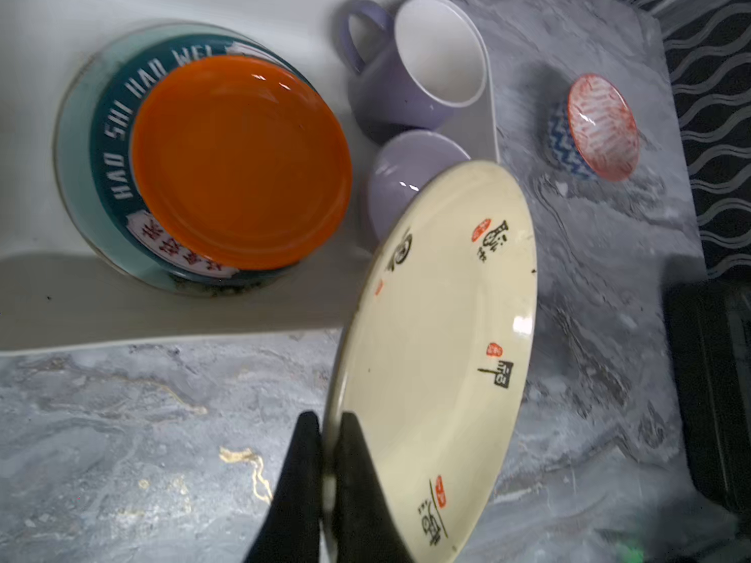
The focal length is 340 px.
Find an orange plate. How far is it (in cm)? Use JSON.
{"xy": [239, 153], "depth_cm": 25.2}
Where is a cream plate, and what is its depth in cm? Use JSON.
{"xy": [432, 361], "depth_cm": 15.1}
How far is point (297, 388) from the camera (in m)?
0.275
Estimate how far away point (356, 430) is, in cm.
8.4
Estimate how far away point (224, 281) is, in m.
0.242
